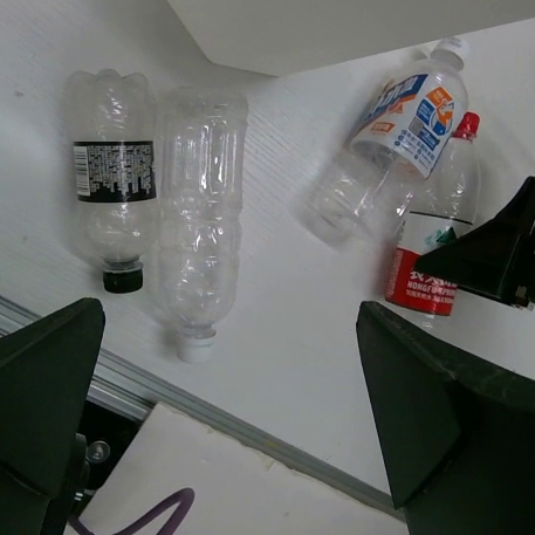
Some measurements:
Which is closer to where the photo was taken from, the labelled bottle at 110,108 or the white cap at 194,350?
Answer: The labelled bottle.
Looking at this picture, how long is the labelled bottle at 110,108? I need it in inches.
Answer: 6.2 in.
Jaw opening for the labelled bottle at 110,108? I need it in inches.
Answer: 2.1 in.
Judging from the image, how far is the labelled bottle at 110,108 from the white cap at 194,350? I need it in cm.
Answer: 19.0 cm.
